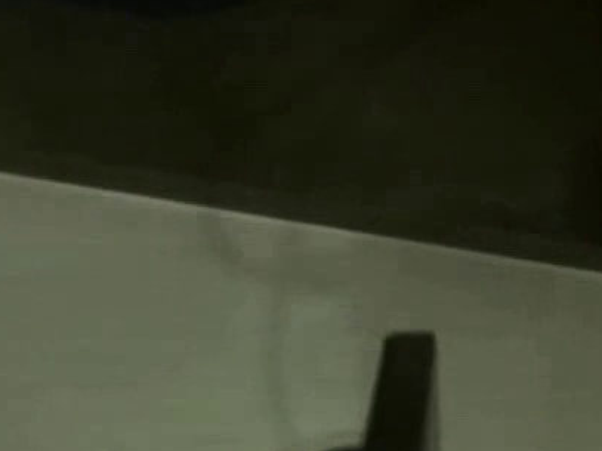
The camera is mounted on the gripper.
The spot at 468,407 appears at a camera distance of 38 centimeters.
As far as I can tell, the spot at 190,119 is 41 centimeters from the camera.
The photo places the spot at 79,89 at a depth of 41 centimeters.
The estimated distance from the spot at 52,309 to the spot at 565,249 is 18 centimeters.
The camera is separated from the spot at 119,210 by 41 centimeters.
